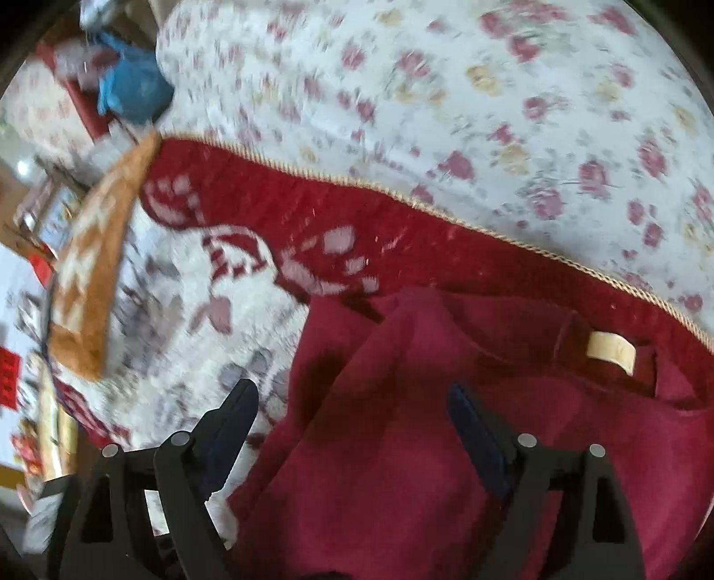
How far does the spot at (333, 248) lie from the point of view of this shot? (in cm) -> It's about 23 centimetres away.
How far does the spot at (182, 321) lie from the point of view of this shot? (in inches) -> I'd say 11 inches.
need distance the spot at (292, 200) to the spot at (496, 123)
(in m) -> ~0.22 metres
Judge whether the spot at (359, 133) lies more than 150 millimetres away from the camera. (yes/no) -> Yes
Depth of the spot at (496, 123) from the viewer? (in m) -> Depth: 0.15 metres.
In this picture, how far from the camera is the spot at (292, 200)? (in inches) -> About 11 inches.
